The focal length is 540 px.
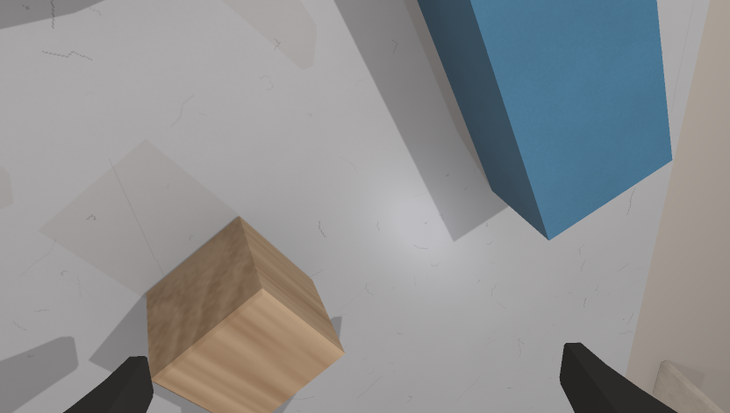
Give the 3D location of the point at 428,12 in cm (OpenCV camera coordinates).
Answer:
(1.9, -5.8, 16.1)

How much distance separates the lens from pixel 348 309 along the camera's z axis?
0.717ft

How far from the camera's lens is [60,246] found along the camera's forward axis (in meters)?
0.163

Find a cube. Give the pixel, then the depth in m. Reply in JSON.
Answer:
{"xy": [238, 327], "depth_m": 0.149}

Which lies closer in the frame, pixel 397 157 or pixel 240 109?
pixel 240 109

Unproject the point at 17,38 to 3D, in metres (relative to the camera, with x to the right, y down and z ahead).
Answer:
(-0.086, -0.042, 0.133)

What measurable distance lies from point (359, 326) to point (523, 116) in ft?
0.379

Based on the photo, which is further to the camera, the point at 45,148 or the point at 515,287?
the point at 515,287

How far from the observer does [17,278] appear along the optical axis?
0.163 m

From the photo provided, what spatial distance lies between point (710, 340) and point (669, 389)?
30.5 centimetres

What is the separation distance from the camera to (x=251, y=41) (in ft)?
0.501

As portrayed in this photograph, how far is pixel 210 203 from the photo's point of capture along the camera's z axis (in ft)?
0.569

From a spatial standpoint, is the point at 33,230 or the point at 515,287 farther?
the point at 515,287

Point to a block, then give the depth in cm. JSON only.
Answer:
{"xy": [556, 96], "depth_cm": 15.4}

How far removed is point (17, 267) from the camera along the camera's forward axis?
16.1 centimetres

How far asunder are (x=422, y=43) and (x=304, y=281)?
9.0 cm

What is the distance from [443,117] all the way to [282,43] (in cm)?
6.3

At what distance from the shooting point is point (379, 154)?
0.187 metres

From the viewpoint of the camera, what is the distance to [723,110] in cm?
168.3
